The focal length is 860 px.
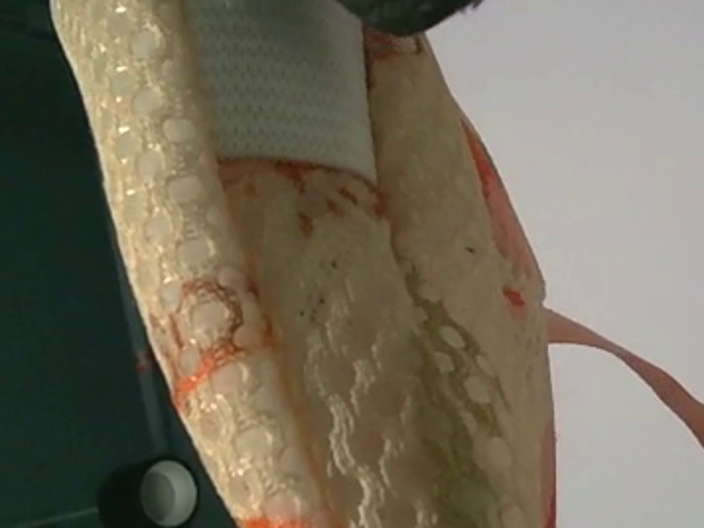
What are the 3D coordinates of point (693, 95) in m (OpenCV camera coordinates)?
(0.213, -0.105, 0.512)

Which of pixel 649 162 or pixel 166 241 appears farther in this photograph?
pixel 649 162

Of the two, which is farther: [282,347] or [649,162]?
[649,162]

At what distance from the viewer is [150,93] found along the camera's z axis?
0.219ft

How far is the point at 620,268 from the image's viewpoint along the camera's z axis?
548mm

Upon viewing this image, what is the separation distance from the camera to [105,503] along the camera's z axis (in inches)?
80.31

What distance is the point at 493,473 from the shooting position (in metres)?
0.06

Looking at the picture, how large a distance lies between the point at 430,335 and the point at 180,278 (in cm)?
1.8

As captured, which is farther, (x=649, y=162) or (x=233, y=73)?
(x=649, y=162)

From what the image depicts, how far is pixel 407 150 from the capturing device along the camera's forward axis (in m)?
0.07

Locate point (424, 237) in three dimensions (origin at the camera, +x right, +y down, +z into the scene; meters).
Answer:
(0.006, -0.002, 0.069)

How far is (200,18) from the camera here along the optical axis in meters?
0.07

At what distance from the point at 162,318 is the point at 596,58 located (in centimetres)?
54.6

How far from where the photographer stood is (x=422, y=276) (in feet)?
0.22

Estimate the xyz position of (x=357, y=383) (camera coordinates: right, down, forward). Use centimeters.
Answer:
(0.1, 0.8, 5.9)

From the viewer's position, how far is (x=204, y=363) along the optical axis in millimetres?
60

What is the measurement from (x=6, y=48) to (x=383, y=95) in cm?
241.8

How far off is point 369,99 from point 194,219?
20 millimetres

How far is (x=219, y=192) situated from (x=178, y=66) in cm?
1.1

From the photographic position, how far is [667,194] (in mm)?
524

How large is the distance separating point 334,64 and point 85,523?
2241 millimetres
